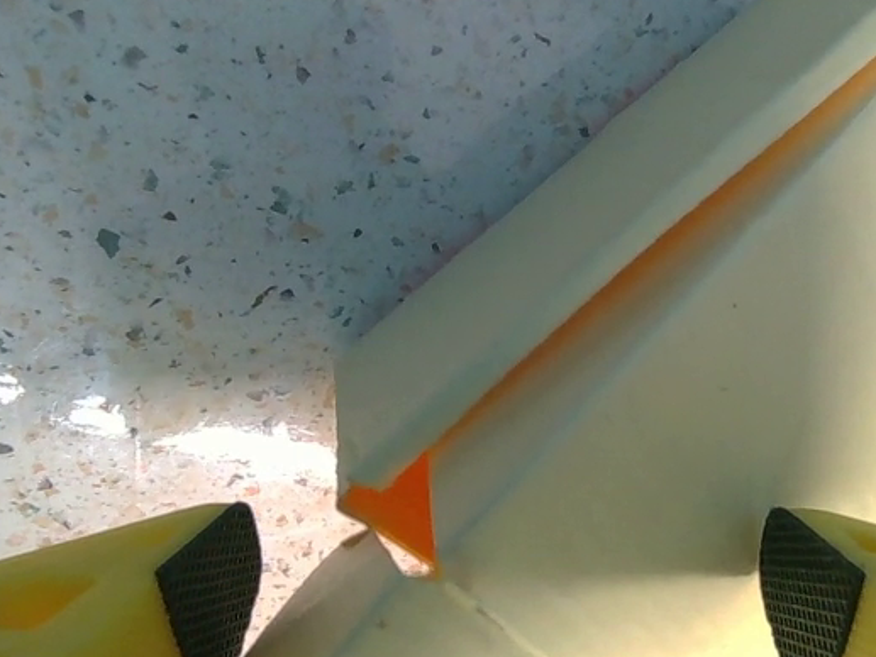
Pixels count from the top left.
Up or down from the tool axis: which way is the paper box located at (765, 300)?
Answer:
Up
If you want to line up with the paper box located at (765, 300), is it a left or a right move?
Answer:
Right
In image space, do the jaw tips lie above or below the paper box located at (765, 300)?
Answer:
Below
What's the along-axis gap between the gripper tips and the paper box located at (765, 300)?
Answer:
0.010 m
